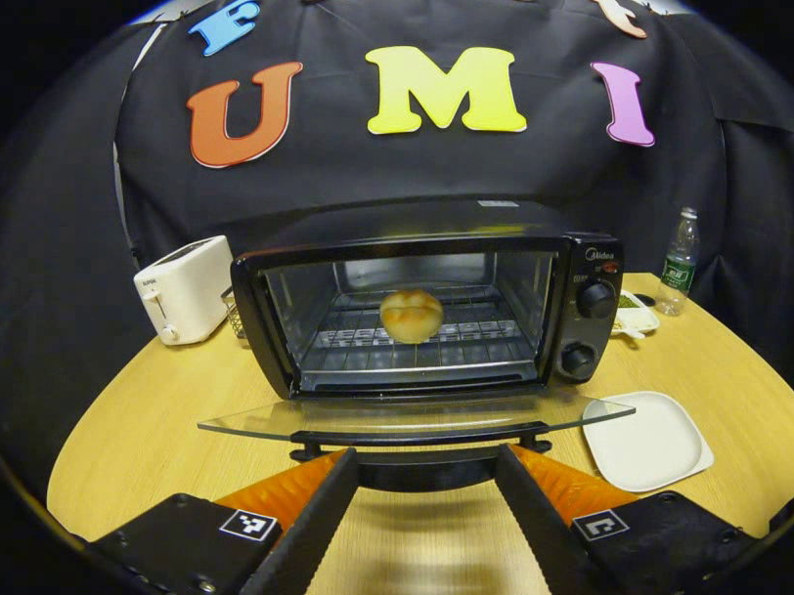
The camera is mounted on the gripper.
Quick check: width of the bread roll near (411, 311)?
Approx. 0.063 m
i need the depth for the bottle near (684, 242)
Approx. 0.361 m
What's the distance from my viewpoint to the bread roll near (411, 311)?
Approx. 0.314 m
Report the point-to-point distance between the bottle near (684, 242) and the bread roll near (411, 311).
Approx. 0.446 m
